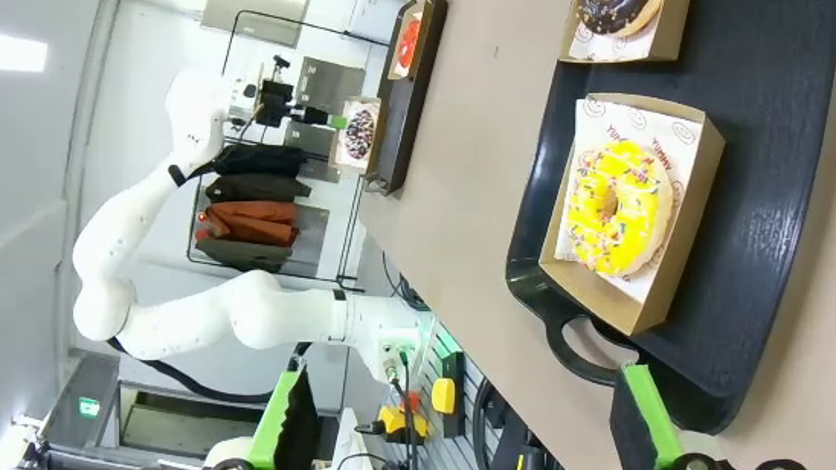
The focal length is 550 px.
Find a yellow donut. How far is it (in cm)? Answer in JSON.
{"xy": [621, 205], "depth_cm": 36.1}
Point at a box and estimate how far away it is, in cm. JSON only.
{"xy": [630, 316], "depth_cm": 34.7}
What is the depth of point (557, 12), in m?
0.556
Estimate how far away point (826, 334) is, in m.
0.237
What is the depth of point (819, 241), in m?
0.251
